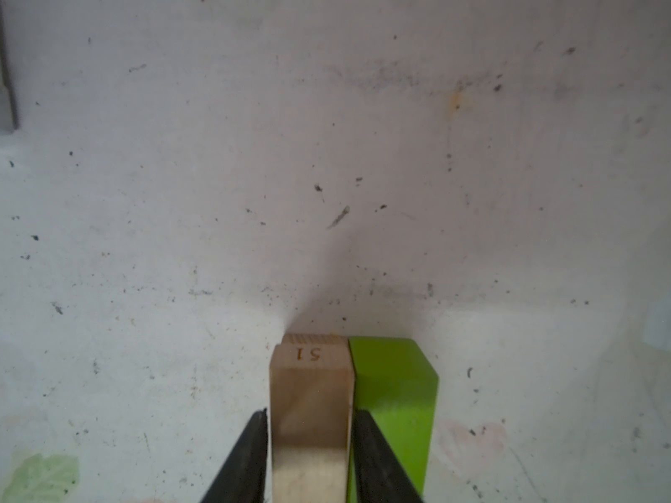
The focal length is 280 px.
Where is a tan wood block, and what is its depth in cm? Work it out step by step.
Pixel: (311, 369)
Edge pixels: (270, 420), (350, 420)
Apparent size = 350 - 270 = 80 px
Actual size ~ 2.4 cm
Distance = focal length * actual size / apparent size = 280 * 2.4 / 80 = 8.4 cm
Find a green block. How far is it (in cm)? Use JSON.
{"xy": [395, 374], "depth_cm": 10.1}
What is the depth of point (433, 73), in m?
0.106
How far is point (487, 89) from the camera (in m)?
0.107
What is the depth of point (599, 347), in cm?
12.7
